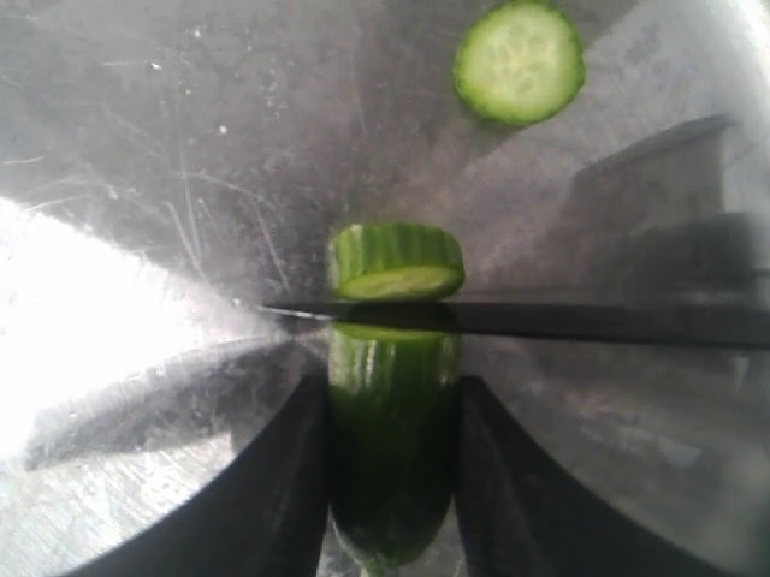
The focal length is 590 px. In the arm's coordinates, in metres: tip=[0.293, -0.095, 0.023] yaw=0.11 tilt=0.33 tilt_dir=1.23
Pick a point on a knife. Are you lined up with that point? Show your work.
Knife: at (564, 321)
Spot straight below the gripper: (391, 419)
Gap right in the image: about 0.038 m
Gap up in the image: about 0.019 m
Image right, in the arm's axes = (cos(yaw), sin(yaw)) = (cos(0.11), sin(0.11)) = (0.994, 0.110)
Image up, in the arm's axes = (-sin(yaw), cos(yaw)) = (-0.110, 0.994)
Move = gap right * image right + gap up * image up = 0.038 * (0.994, 0.110) + 0.019 * (-0.110, 0.994) = (0.036, 0.023) m
New position = tip + move = (0.293, -0.095) + (0.036, 0.023) = (0.329, -0.072) m
Distance to move = sqrt(0.036^2 + 0.023^2) = 0.043 m
Lined up (within 0.02 m)? 0.043 >= 0.02, so no
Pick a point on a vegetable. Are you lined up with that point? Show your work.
Vegetable: at (392, 458)
Spot straight below the gripper: (391, 419)
Gap right in the image: about -0.003 m
Gap up in the image: about -0.001 m
Image right, in the arm's axes = (cos(yaw), sin(yaw)) = (cos(0.11), sin(0.11)) = (0.994, 0.110)
Image up, in the arm's axes = (-sin(yaw), cos(yaw)) = (-0.110, 0.994)
Move = gap right * image right + gap up * image up = -0.003 * (0.994, 0.110) + (-0.001) * (-0.110, 0.994) = (-0.003, -0.001) m
New position = tip + move = (0.293, -0.095) + (-0.003, -0.001) = (0.290, -0.096) m
Distance to move = sqrt((-0.003)^2 + (-0.001)^2) = 0.003 m
Lined up (within 0.02 m)? 0.003 < 0.02, so yes
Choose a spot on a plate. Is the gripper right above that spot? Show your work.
Plate: at (144, 180)
Spot straight below the gripper: (391, 419)
Gap right in the image: about -0.048 m
Gap up in the image: about 0.048 m
Image right, in the arm's axes = (cos(yaw), sin(yaw)) = (cos(0.11), sin(0.11)) = (0.994, 0.110)
Image up, in the arm's axes = (-sin(yaw), cos(yaw)) = (-0.110, 0.994)
Move = gap right * image right + gap up * image up = -0.048 * (0.994, 0.110) + 0.048 * (-0.110, 0.994) = (-0.053, 0.042) m
New position = tip + move = (0.293, -0.095) + (-0.053, 0.042) = (0.240, -0.053) m
Distance to move = sqrt((-0.053)^2 + 0.042^2) = 0.068 m
Lined up (within 0.02 m)? 0.068 >= 0.02, so no
